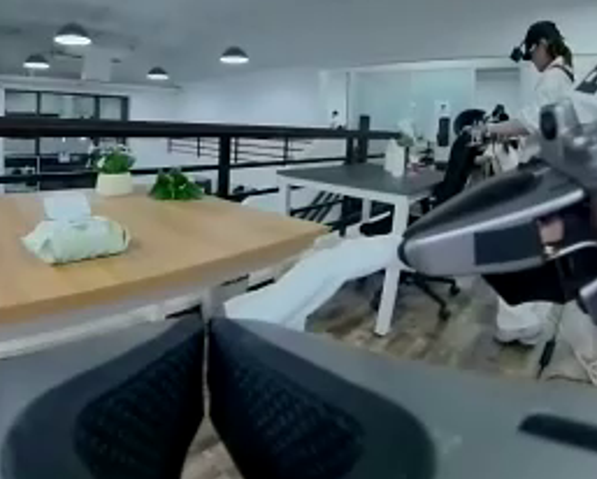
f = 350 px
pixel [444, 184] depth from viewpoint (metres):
2.03
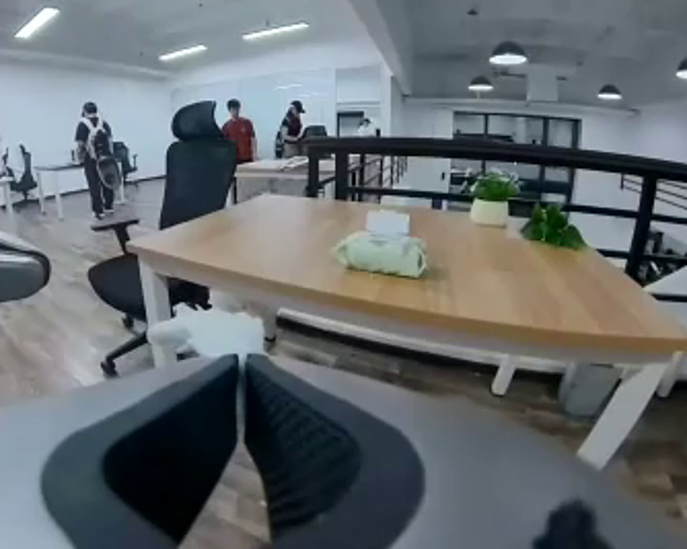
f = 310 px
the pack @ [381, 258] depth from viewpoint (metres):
0.64
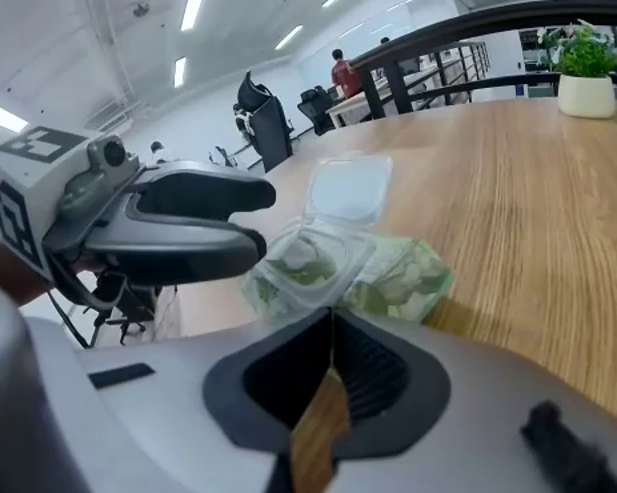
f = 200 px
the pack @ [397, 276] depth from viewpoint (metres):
0.12
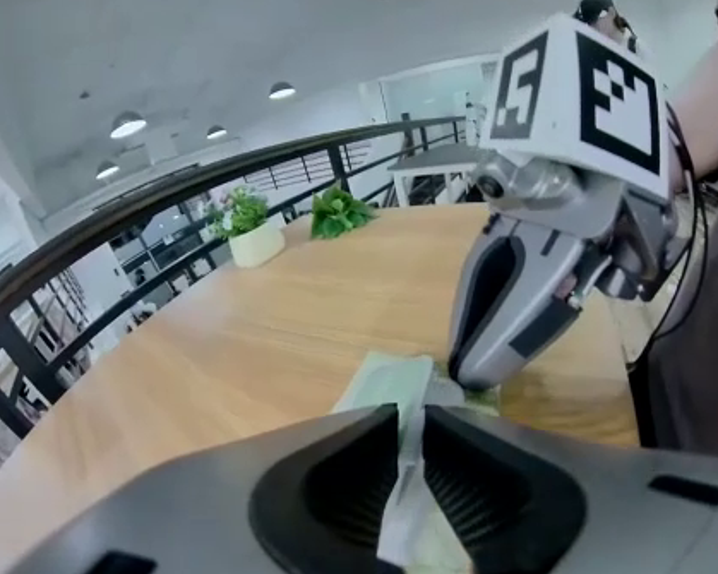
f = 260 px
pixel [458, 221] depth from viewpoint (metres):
0.51
